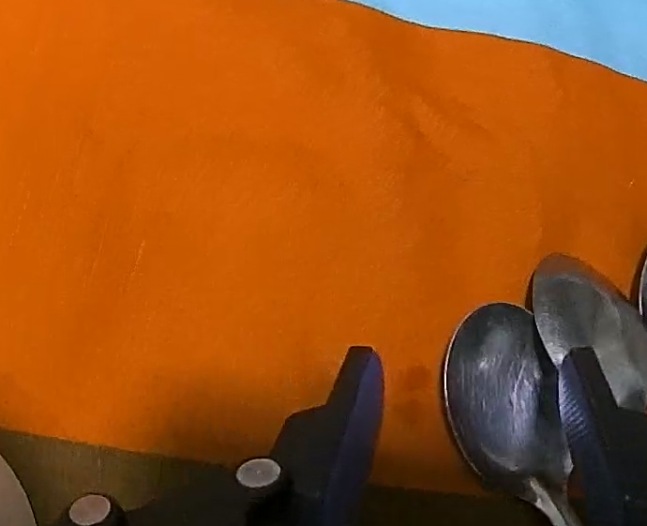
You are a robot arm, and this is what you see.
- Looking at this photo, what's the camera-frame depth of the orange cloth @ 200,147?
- 15.4cm
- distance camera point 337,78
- 17.2cm
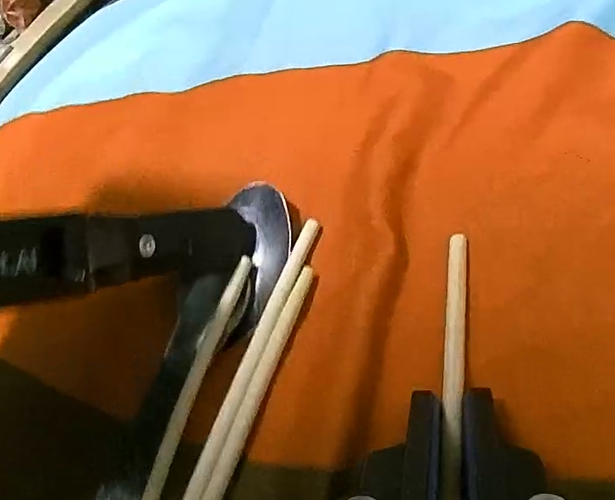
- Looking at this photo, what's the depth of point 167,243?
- 15.1cm
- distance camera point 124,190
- 22.5cm
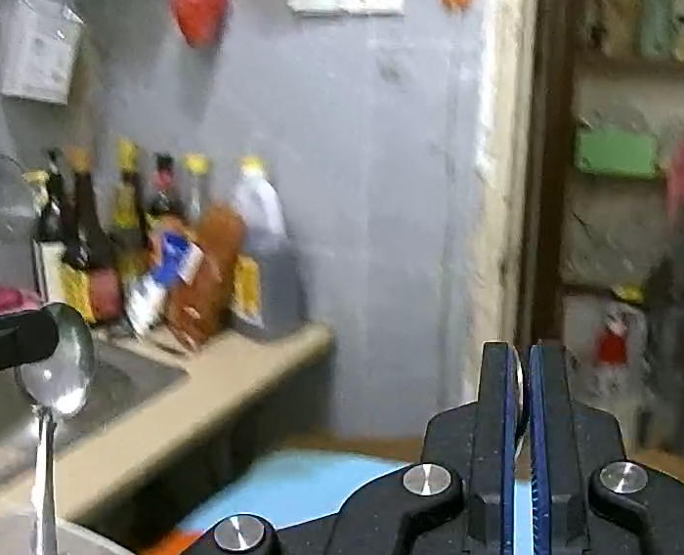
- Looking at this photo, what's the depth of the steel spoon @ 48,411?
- 21.4cm
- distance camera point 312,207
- 89.5cm
